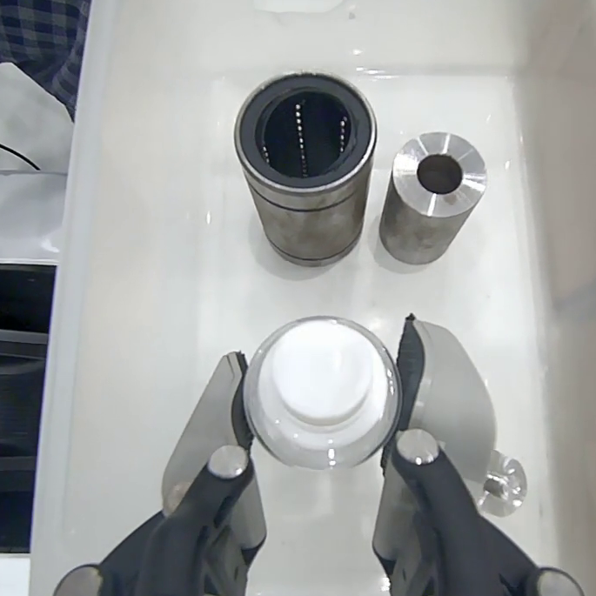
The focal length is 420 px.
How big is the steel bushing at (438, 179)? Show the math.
Physical span ≈ 5.9 cm
Opposite edges: (420, 265), (448, 133)
Span in pixels = √((448 − 420)² + (265 − 133)²) = 135 px
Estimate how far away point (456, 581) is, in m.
0.065
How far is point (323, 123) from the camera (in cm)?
16.0
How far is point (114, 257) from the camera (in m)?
0.143
